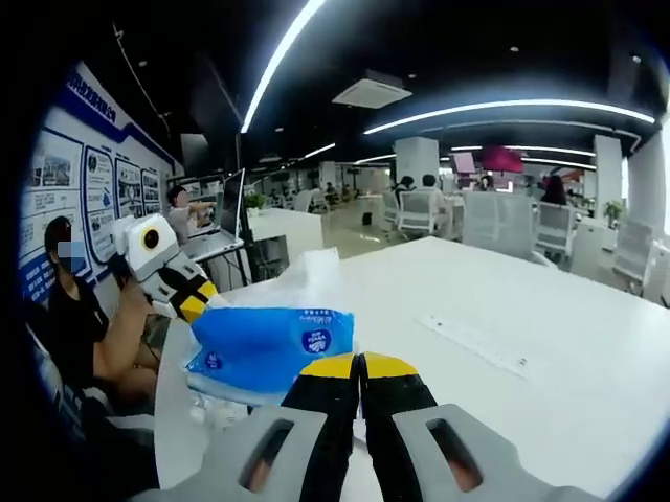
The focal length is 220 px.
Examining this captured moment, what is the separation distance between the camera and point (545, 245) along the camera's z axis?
74.41 inches

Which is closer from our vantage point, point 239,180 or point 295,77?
point 239,180

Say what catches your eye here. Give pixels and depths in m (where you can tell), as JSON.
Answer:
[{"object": "blue tissue pack", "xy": [270, 350]}, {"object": "white counter", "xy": [544, 315], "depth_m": 0.387}, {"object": "long white strip", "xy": [474, 343], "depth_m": 0.364}]

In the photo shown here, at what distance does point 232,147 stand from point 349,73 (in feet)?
9.354

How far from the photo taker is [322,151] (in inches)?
211.07

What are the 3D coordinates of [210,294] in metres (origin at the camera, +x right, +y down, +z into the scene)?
(-0.153, 0.042, 0.193)

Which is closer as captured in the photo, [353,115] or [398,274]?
[398,274]

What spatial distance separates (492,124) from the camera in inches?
151.71

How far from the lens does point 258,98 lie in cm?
243.1

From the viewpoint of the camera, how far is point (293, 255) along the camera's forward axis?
2.154m

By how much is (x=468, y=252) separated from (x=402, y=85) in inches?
124.76

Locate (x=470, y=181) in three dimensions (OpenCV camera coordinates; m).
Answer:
(1.923, -1.250, 3.305)

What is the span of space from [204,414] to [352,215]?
16.673 ft

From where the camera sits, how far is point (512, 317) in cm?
41.4

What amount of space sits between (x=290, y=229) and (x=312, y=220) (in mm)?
240

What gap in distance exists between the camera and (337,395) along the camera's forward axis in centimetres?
6.9

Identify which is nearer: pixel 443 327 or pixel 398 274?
pixel 443 327

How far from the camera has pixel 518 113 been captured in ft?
9.708
